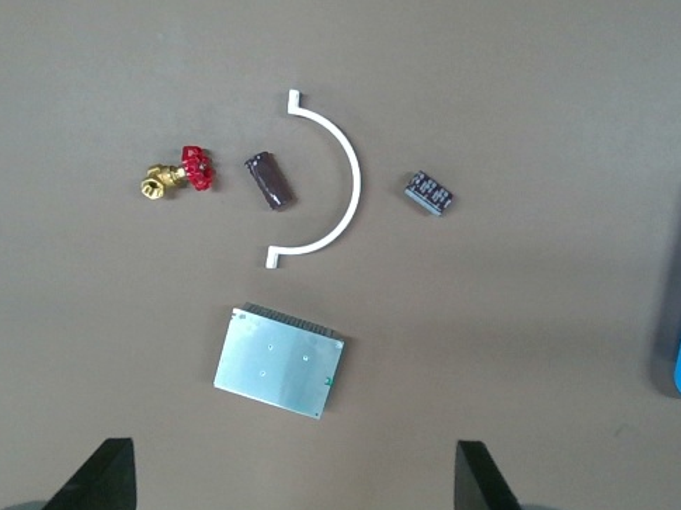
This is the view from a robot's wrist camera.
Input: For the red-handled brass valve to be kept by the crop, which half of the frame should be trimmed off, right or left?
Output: Right
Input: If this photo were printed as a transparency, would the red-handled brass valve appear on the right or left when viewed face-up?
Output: Left
